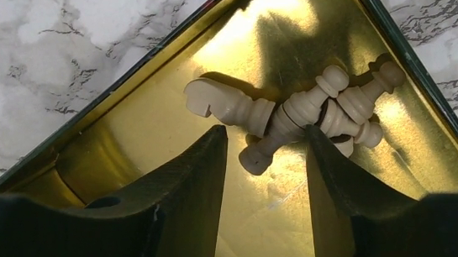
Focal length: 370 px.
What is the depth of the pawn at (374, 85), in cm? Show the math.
Real size: about 3.0 cm
Edges: (346, 114), (396, 64)
Size in the image = sqrt((396 - 346)^2 + (114 - 64)^2) = 71 px
Depth = focal length * real size / size in the image = 370 * 3.0 / 71 = 15.6 cm
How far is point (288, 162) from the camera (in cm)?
17.0
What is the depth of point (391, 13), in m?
0.150
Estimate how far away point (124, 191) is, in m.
0.083
